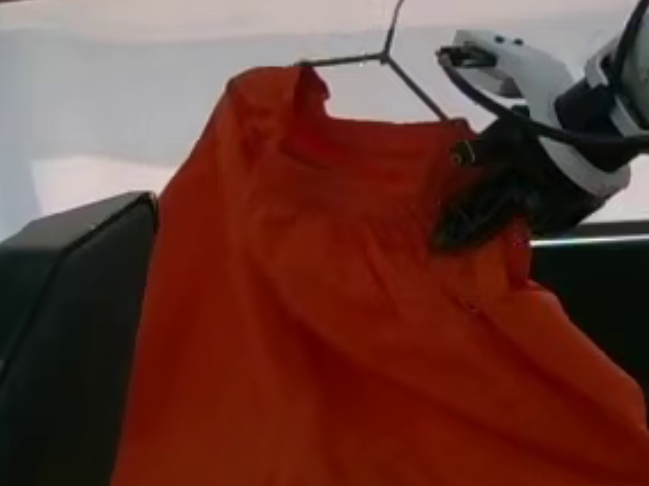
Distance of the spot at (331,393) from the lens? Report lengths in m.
It's roughly 0.542 meters from the lens.

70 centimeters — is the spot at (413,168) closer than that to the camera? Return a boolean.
True

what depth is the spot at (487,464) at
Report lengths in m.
0.501 meters, roughly.

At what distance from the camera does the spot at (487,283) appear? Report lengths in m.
Looks like 0.495 meters.

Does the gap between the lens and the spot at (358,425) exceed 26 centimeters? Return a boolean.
True

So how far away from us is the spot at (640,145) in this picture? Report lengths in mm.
Close to 421 millimeters.

